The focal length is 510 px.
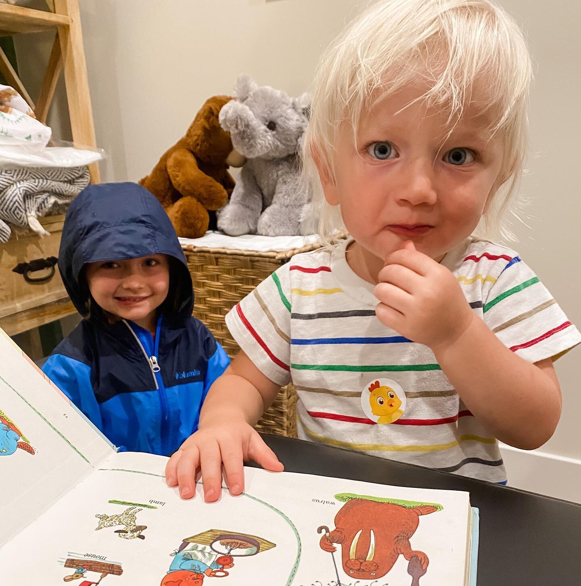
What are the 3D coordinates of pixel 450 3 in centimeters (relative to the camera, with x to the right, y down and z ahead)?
(15, -26, 46)

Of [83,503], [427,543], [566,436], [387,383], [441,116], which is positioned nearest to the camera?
[427,543]

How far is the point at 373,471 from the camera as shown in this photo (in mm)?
423

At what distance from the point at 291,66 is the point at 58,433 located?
3.77 feet

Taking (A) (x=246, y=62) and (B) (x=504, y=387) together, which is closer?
(B) (x=504, y=387)

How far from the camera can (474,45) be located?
0.44 meters

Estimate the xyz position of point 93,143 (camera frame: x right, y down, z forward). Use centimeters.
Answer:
(-58, -43, 148)

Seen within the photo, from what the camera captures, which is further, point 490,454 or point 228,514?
point 490,454

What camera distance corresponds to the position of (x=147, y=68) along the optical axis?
1.52m

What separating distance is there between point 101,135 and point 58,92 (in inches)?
7.0

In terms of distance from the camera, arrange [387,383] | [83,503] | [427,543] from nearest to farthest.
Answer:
[427,543]
[83,503]
[387,383]

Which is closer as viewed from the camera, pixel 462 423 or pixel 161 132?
pixel 462 423

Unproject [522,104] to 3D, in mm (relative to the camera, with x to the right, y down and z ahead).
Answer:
(219, -178, 479)

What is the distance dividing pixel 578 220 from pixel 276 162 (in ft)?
2.25

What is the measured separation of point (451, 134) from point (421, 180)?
50mm

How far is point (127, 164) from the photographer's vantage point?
1.63m

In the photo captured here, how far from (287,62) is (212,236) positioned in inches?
19.4

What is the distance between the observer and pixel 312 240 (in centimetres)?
112

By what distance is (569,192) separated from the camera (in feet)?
3.52

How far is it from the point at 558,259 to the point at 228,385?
2.84 feet

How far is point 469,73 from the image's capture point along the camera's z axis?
0.44m

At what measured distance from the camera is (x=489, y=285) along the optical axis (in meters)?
0.56

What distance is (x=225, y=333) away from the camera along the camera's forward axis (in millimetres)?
1183
